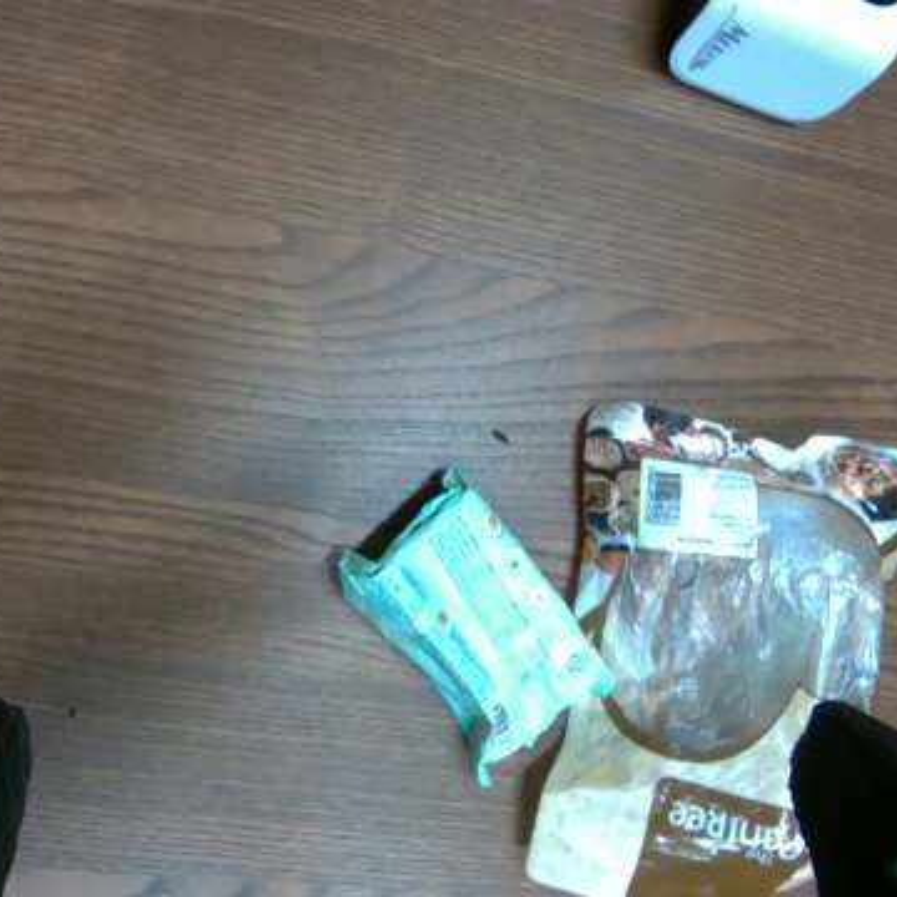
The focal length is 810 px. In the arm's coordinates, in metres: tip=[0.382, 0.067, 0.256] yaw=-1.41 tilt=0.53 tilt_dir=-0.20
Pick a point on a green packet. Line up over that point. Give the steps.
Green packet: at (454, 594)
Going straight down, the gripper lands at: (278, 547)
Gap right in the picture ≈ 0.072 m
Gap up in the picture ≈ -0.018 m
Picture right, in the arm's axes = (cos(yaw), sin(yaw)) = (cos(-1.41), sin(-1.41)) = (0.160, -0.987)
Picture up, in the arm's axes = (-sin(yaw), cos(yaw)) = (0.987, 0.160)
Move = gap right * picture right + gap up * picture up = 0.072 * (0.160, -0.987) + (-0.018) * (0.987, 0.160) = (-0.006, -0.074) m
Target = tip + move = (0.382, 0.067) + (-0.006, -0.074) = (0.376, -0.007) m
Distance to move = sqrt((-0.006)^2 + (-0.074)^2) = 0.074 m
Lined up before the move (within 0.02 m)? 0.074 >= 0.02, so no
